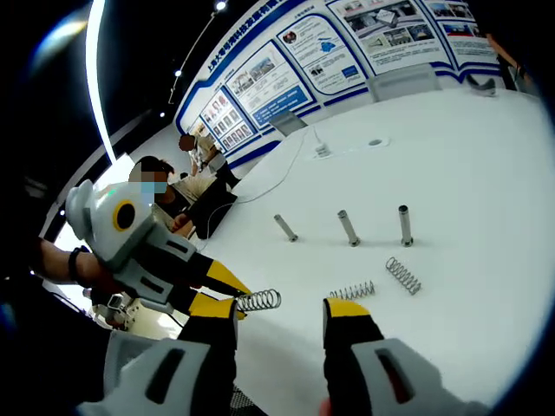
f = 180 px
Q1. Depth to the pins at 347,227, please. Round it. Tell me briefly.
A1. Roughly 22 centimetres.

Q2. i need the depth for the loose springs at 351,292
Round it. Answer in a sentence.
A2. The camera is 19 centimetres from the loose springs at 351,292.

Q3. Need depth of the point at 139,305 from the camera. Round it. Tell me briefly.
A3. 250 centimetres, roughly.

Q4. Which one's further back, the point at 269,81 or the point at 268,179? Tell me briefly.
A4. the point at 269,81

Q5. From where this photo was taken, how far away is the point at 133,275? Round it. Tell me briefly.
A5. Approximately 12 centimetres.

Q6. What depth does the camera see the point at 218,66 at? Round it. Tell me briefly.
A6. About 204 centimetres.

